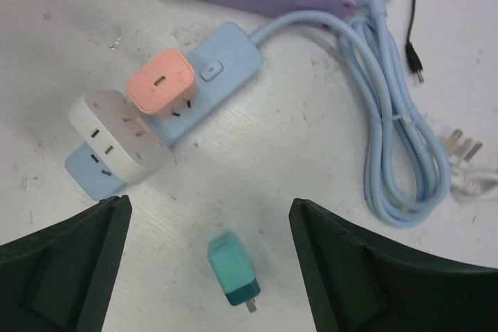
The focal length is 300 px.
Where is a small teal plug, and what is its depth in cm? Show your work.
Location: (232, 268)
Endpoints: (219, 282), (251, 267)
Size in pixels = √((251 − 219)² + (282 − 267)²) = 35 px
Real size ≈ 2.7 cm
Distance = focal length × real size ÷ size in pixels = 300 × 2.7 ÷ 35 = 23.1 cm
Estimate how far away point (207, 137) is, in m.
0.260
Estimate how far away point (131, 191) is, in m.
0.262
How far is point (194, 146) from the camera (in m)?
0.261
